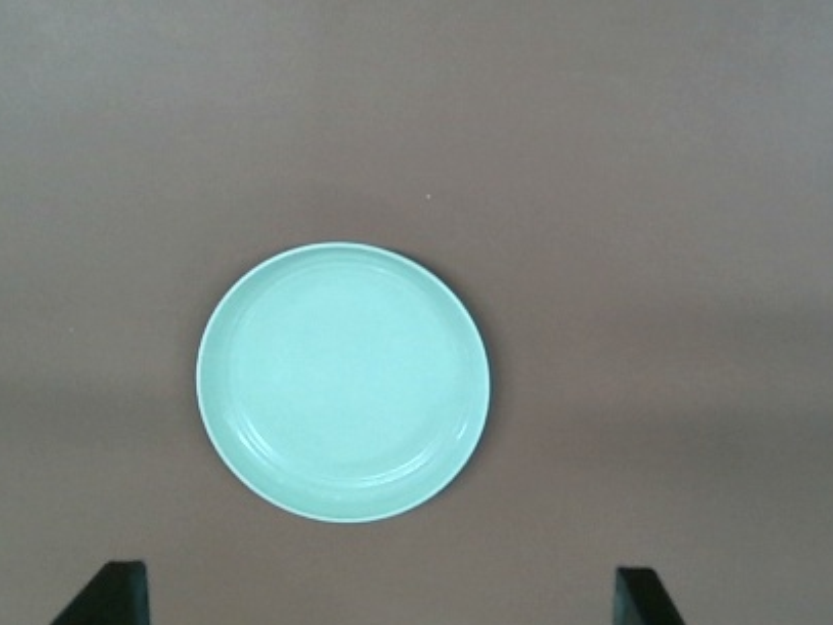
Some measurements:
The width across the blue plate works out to 20.0 centimetres.
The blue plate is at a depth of 55.5 centimetres.
